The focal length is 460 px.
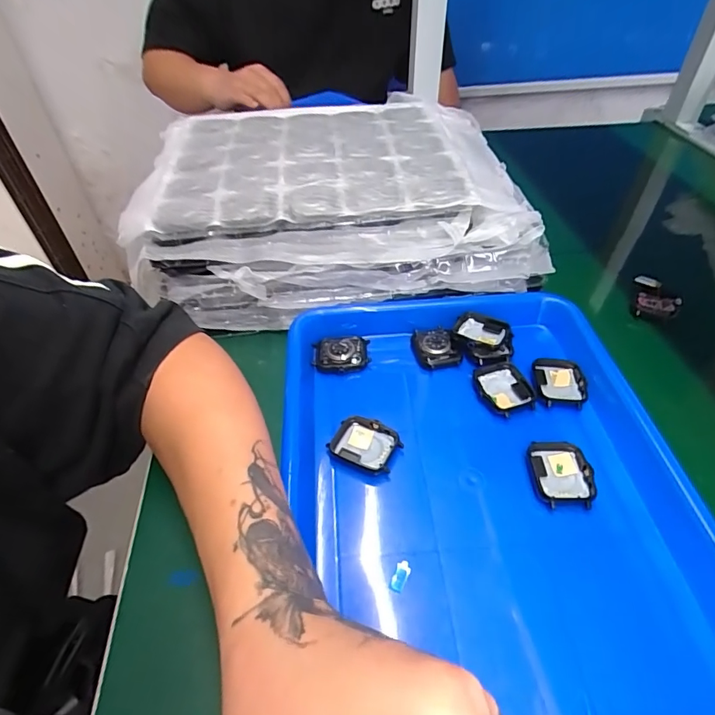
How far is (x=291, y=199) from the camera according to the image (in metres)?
0.396

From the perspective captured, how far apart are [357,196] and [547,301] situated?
189 mm

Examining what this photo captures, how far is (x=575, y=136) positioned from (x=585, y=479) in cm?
69.3

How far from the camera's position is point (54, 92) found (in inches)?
45.27

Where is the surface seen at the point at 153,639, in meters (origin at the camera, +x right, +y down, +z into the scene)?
(-0.115, 0.160, 0.261)

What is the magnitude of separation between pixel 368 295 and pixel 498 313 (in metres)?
0.116

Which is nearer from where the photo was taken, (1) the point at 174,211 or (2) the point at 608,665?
(2) the point at 608,665

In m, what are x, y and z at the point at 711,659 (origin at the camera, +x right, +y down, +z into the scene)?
(0.177, 0.151, 0.230)

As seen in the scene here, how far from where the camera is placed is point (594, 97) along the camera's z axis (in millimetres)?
1258

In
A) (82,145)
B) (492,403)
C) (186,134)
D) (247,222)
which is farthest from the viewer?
(82,145)

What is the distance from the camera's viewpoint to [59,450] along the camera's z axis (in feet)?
0.932

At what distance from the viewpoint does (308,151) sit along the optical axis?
46.4 cm

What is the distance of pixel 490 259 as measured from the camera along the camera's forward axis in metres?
0.390

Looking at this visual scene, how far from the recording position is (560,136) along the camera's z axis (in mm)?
781

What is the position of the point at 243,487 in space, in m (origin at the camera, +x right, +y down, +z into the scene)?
(-0.053, 0.060, 0.213)

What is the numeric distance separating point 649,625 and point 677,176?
2.483ft

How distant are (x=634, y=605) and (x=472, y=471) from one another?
113mm

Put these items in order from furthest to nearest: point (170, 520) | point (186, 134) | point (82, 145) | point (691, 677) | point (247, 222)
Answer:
point (82, 145) > point (186, 134) > point (247, 222) > point (170, 520) > point (691, 677)

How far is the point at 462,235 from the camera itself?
15.11 inches

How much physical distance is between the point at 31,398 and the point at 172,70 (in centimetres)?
82.4

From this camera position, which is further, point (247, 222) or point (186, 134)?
point (186, 134)

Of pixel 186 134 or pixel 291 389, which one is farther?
pixel 186 134

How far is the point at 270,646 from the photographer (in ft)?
0.491
